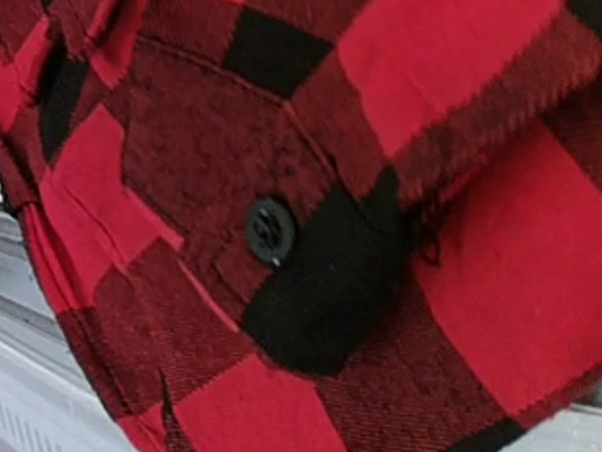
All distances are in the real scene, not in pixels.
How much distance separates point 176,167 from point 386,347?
2.18 inches

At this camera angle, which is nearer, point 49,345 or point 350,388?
point 350,388

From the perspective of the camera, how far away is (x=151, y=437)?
179mm

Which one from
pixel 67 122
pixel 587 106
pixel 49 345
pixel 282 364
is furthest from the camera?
pixel 49 345

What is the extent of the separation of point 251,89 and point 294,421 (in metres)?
0.07

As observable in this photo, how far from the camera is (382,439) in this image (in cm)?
13.0

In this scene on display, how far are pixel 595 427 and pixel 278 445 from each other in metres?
0.07

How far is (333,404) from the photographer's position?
0.448 ft

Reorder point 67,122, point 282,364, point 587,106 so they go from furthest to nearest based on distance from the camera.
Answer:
point 67,122 > point 282,364 > point 587,106

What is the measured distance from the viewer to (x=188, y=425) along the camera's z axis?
162 mm

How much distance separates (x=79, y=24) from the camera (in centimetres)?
15.9

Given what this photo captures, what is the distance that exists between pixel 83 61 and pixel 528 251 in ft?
0.41

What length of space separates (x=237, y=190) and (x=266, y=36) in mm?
30

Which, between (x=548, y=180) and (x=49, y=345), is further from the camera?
(x=49, y=345)

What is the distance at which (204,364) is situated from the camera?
6.19 inches

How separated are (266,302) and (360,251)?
0.93 inches

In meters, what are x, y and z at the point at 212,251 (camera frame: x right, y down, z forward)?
(-0.017, 0.005, 0.129)

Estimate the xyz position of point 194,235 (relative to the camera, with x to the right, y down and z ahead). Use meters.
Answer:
(-0.021, 0.002, 0.134)

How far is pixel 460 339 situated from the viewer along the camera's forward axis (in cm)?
11.2

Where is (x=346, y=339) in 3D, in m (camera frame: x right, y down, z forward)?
(0.008, 0.020, 0.119)

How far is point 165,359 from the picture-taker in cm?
16.7

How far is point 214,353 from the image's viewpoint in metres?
0.16

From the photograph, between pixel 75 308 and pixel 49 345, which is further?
pixel 49 345
